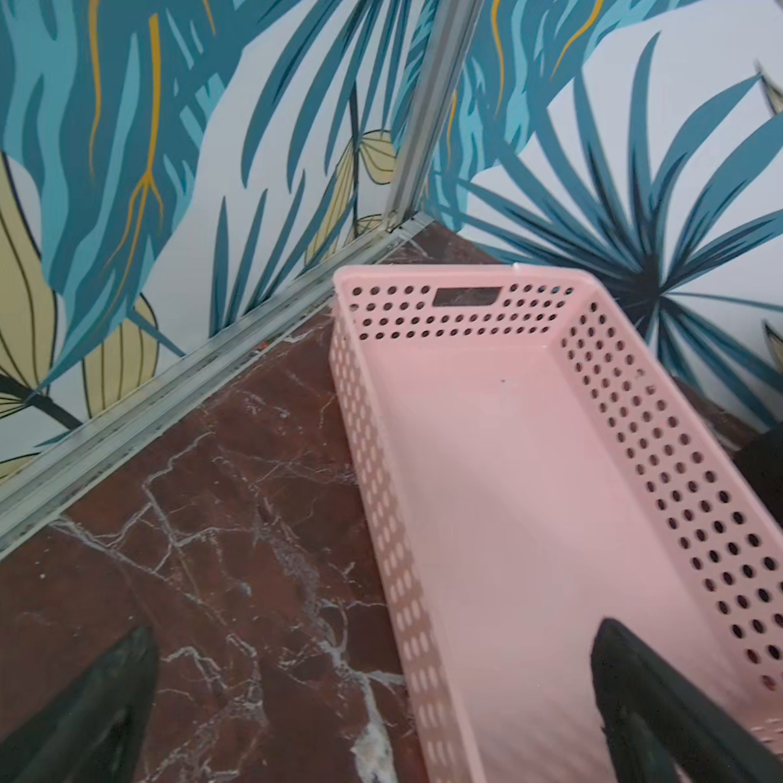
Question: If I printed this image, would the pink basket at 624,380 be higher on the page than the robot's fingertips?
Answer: yes

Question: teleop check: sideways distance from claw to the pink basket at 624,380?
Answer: 21.7 centimetres right

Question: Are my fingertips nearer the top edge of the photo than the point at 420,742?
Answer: yes

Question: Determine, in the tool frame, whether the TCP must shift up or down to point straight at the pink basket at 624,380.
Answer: down

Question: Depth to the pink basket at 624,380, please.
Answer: 38.0 centimetres

